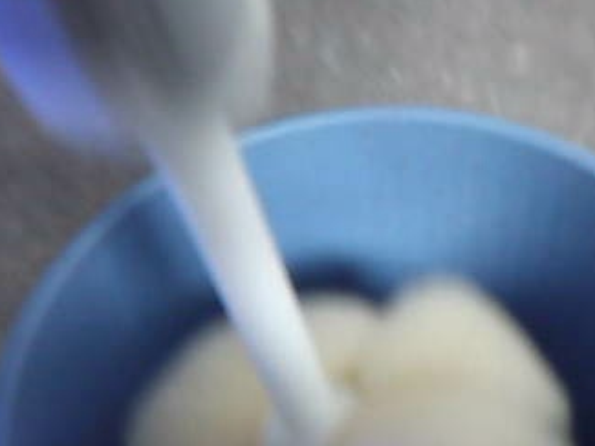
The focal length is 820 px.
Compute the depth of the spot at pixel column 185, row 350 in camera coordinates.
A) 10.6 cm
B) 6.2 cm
A
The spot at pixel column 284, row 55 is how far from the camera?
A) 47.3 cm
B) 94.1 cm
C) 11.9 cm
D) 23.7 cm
D
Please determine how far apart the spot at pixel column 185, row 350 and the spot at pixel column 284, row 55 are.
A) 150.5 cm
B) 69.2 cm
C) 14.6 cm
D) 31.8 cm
C
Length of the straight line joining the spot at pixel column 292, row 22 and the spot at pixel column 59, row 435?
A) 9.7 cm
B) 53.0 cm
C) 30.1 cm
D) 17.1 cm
D
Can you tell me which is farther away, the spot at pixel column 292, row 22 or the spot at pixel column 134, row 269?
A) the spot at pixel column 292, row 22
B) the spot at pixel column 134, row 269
A
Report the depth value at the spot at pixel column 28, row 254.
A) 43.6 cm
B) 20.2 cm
B
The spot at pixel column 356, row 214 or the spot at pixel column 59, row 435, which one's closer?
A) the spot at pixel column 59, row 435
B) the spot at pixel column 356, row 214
A
